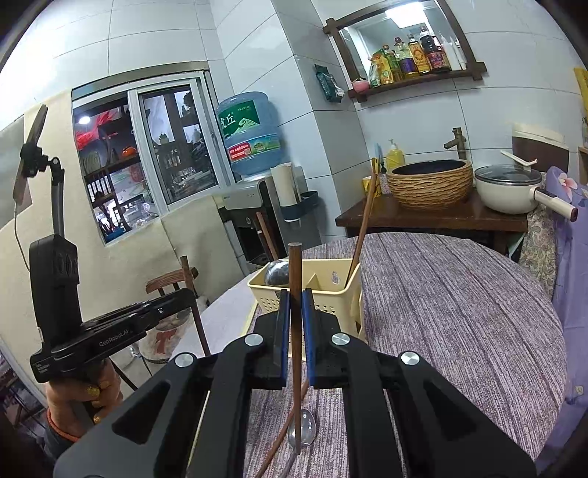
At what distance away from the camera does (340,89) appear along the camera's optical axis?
0.88 meters

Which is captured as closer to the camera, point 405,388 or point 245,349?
point 405,388

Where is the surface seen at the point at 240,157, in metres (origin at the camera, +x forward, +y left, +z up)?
(0.932, 0.236, 0.353)

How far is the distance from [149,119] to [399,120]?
128.8cm

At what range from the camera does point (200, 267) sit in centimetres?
105.1

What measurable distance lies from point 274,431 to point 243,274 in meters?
1.05

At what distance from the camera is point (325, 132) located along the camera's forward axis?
921 millimetres

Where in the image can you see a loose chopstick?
[283, 434]

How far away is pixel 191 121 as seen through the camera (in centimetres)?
103.4

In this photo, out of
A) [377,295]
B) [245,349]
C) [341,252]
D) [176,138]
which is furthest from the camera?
[176,138]

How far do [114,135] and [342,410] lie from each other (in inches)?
56.09

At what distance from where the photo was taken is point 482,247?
415 millimetres

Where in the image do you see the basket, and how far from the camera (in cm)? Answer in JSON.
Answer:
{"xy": [331, 302], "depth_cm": 23.6}

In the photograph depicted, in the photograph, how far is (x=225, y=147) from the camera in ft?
3.74

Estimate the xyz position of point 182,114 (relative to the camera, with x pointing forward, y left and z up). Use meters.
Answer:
(0.992, 0.614, 0.670)

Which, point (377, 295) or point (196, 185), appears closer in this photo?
point (377, 295)

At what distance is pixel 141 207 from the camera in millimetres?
962

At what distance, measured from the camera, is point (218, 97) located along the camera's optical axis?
1.05 m

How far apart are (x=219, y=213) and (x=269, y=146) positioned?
0.44 metres
